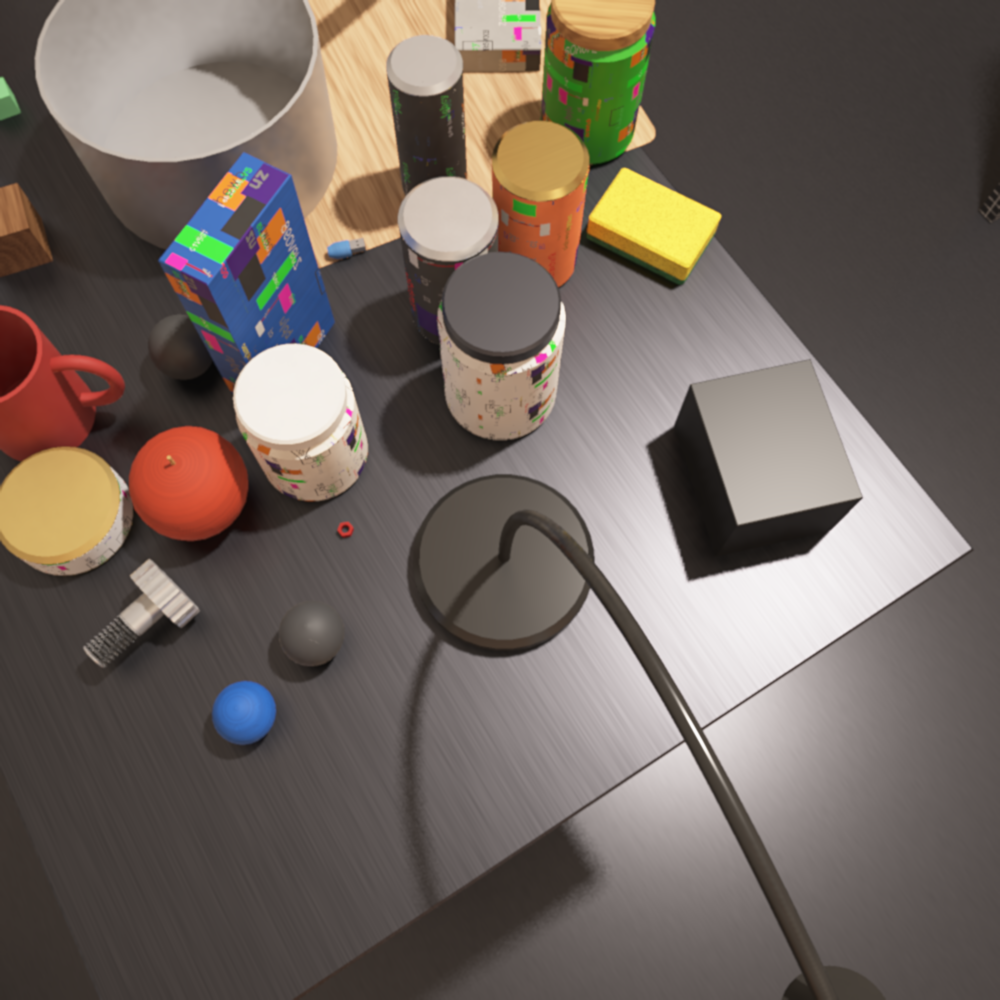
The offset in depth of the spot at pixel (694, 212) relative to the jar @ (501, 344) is 154 millimetres.
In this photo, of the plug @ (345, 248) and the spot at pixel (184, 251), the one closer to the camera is the spot at pixel (184, 251).
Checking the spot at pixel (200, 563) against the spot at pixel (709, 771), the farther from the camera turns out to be the spot at pixel (200, 563).
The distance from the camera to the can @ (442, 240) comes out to 648 millimetres.
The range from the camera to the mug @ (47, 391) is 667 millimetres.
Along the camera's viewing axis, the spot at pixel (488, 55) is 834 millimetres out.
